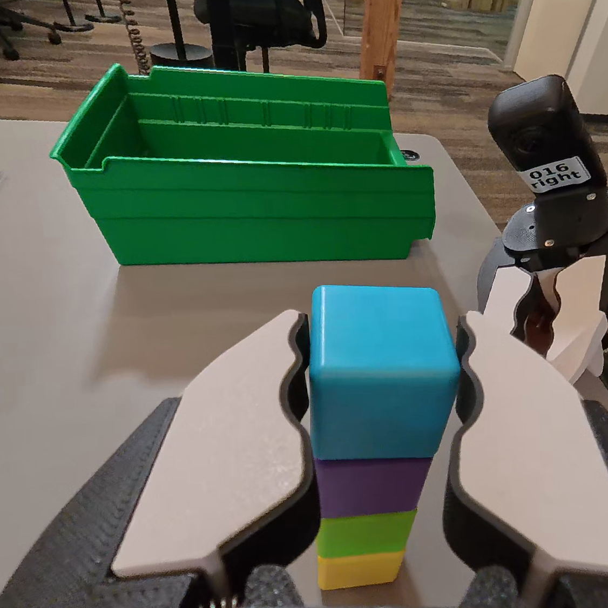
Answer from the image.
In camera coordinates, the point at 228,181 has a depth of 14in.
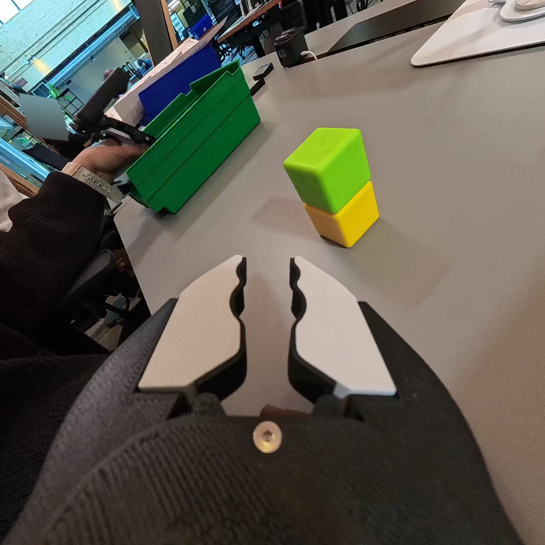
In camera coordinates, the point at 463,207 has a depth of 7in.
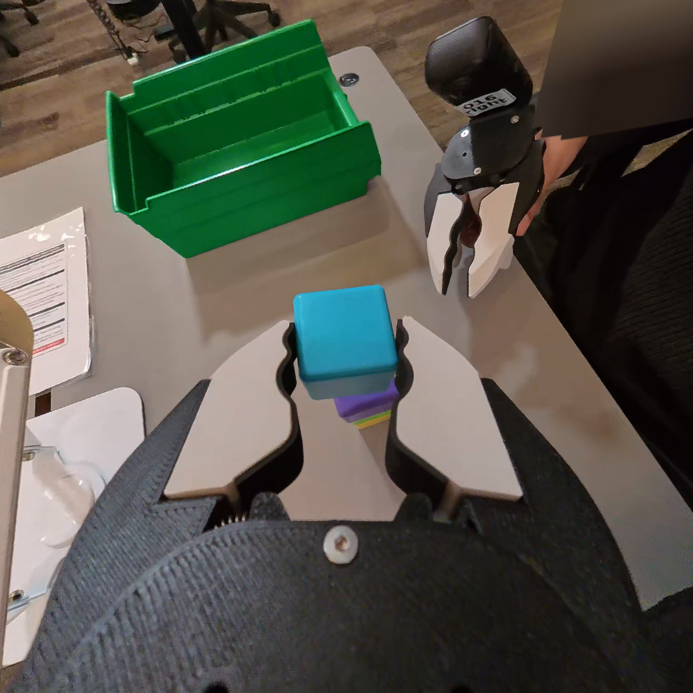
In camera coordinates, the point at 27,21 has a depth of 87in.
